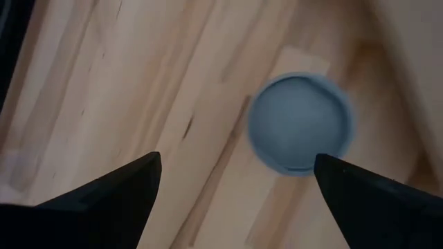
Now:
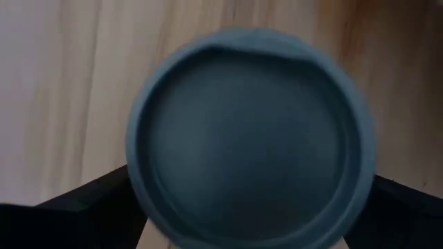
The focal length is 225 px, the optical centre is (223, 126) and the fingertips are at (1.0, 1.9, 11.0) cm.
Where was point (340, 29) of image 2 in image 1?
[350, 64]
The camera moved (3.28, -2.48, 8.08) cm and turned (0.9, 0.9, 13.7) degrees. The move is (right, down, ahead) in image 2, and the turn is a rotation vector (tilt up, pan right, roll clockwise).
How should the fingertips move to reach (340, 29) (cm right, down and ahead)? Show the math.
In image 1: (350, 64)
Lens distortion: small, but there's too little parallax to triangulate reliably
Depth: about 10.4 cm
Right of the camera = (x - centre x) * depth / focal length = (340 - 223) * 10.4 / 225 = 5.4 cm
Down from the camera = (y - centre y) * depth / focal length = (29 - 126) * 10.4 / 225 = -4.5 cm
From the fingertips = (right, down, depth) - fingertips = (5.4, -4.5, 10.4) - (1.0, 1.9, 11.0) = (4.4, -6.4, -0.6) cm
Would the fingertips close on that exact spot? no
